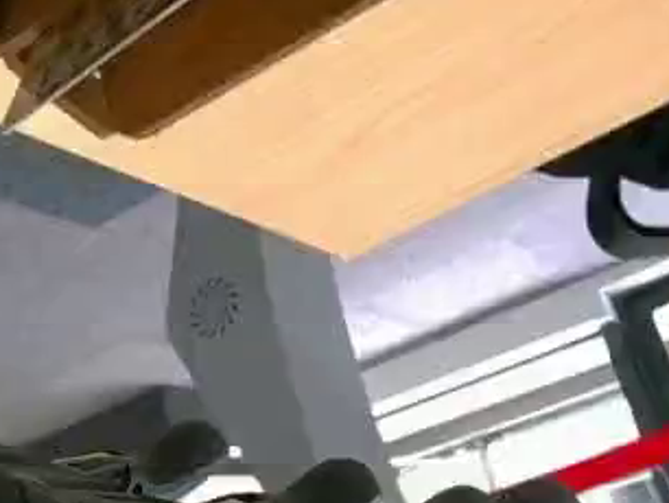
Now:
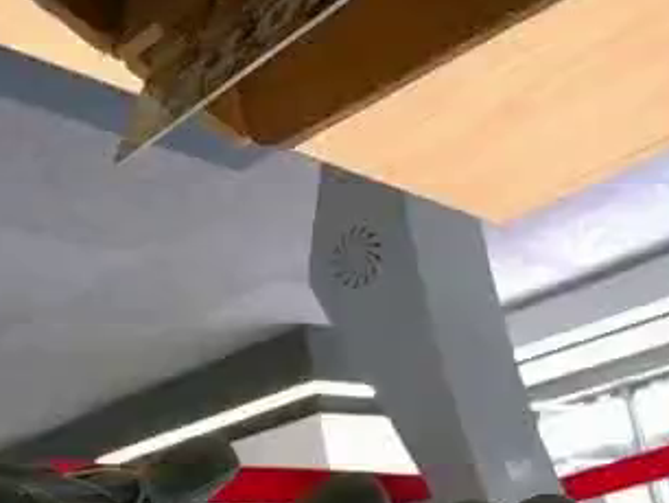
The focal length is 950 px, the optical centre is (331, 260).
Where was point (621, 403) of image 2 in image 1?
[476, 456]
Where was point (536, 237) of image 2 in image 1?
[390, 292]
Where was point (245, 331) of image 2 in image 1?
[102, 394]
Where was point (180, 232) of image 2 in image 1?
[33, 292]
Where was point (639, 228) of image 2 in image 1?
[486, 283]
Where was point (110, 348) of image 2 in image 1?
out of view
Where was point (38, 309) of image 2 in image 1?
out of view
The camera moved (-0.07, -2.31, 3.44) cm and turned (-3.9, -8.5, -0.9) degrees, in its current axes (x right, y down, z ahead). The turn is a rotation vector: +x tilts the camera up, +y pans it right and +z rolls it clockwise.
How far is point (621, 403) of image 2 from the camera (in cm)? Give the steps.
In image 1: (476, 456)
Lens distortion: small
Corrected for the turn = (476, 456) rotated by (3.9, 8.5, 0.9) degrees = (619, 398)
Shift in y = 398 - 403 = -5 px, too small to triangulate
Depth by eye ≈ 356.7 cm
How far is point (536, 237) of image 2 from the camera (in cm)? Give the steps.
In image 1: (390, 292)
Lens distortion: small
Corrected for the turn = (390, 292) rotated by (3.9, 8.5, 0.9) degrees = (534, 229)
Shift in y = 229 - 237 = -8 px, too small to triangulate
Depth by eye ≈ 289.3 cm
